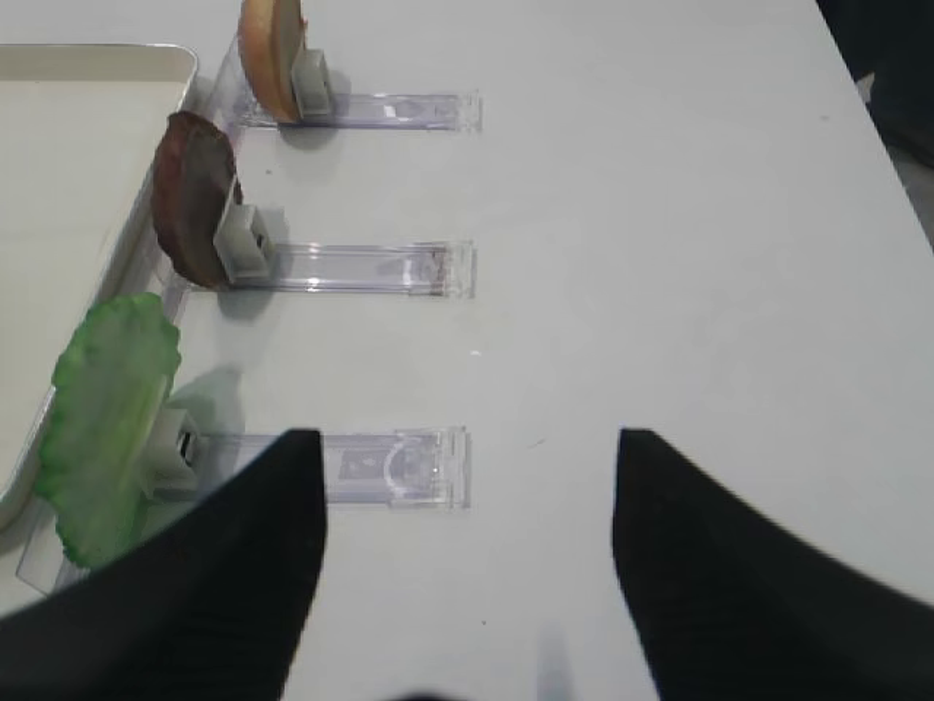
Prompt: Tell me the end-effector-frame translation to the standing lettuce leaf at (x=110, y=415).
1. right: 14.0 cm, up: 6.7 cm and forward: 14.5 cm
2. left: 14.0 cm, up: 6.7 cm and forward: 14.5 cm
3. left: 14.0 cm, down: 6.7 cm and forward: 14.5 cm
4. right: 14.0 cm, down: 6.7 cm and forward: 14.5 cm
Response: 3.

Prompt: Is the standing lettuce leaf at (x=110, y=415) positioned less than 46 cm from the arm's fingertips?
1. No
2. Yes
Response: 2.

